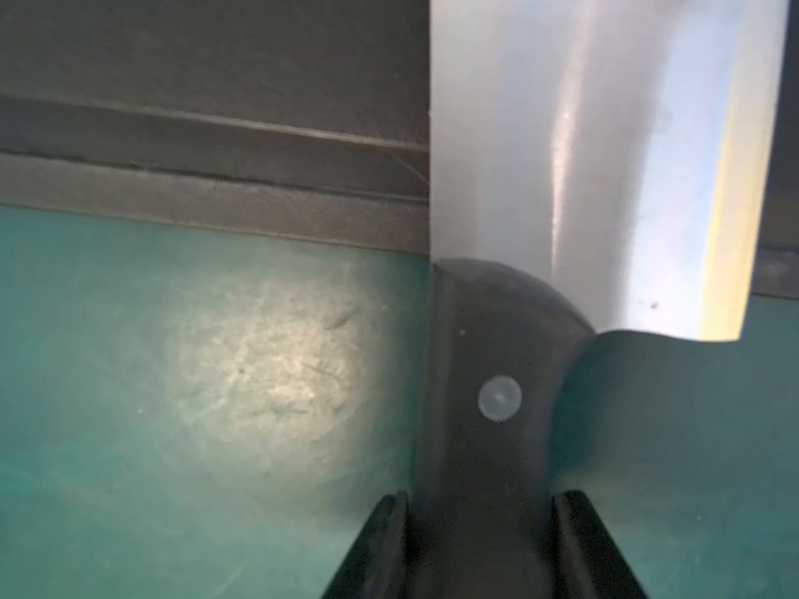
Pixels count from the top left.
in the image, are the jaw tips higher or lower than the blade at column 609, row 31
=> Lower
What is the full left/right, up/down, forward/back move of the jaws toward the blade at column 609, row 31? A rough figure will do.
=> Right 1in / up 4in / forward 1in
